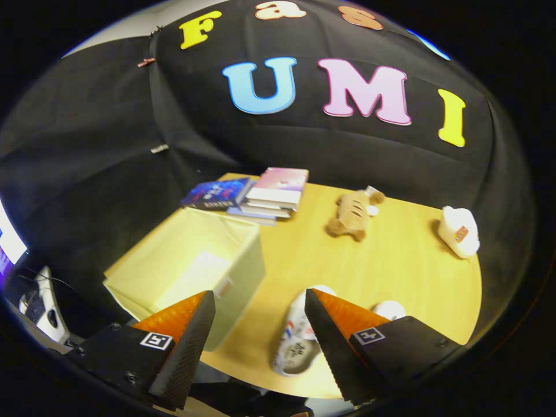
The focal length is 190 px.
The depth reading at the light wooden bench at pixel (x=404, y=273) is 14.8 in.
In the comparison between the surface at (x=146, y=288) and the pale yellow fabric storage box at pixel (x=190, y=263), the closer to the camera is the surface at (x=146, y=288).
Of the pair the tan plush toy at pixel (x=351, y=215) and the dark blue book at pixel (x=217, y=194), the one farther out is the dark blue book.
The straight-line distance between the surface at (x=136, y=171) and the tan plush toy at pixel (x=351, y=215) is 41.7 in.
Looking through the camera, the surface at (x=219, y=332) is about 10.2 in away.
